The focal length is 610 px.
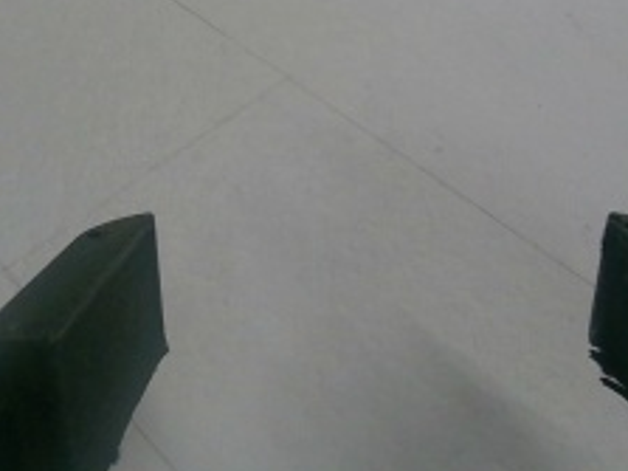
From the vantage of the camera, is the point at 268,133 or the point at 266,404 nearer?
the point at 266,404

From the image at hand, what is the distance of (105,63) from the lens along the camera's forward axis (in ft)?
0.603

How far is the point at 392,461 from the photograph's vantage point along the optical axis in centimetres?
12.1

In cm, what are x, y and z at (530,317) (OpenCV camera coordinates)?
(4.9, 1.9, 13.9)

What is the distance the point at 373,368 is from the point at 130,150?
87 mm

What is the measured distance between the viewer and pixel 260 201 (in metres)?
0.156

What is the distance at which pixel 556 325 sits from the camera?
0.138m

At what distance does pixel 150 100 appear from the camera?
17.6cm

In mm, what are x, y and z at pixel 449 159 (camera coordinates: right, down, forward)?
(37, -21, 164)

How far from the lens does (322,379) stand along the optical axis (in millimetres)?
131

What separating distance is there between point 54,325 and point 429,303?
0.307 feet

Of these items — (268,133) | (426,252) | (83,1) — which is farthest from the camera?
(83,1)

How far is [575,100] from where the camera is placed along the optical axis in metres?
0.178

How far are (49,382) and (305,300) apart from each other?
0.268ft

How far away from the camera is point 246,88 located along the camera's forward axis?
0.178 metres

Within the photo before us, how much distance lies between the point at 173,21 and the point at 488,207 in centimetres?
11.6

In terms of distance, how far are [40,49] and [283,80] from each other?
0.076 m

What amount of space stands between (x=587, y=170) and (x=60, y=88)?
150 millimetres

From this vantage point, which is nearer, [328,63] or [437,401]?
[437,401]

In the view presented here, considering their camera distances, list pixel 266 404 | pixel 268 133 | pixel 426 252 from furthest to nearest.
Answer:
1. pixel 268 133
2. pixel 426 252
3. pixel 266 404

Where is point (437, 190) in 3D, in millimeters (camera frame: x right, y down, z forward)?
(32, -12, 159)

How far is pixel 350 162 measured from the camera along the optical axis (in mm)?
164
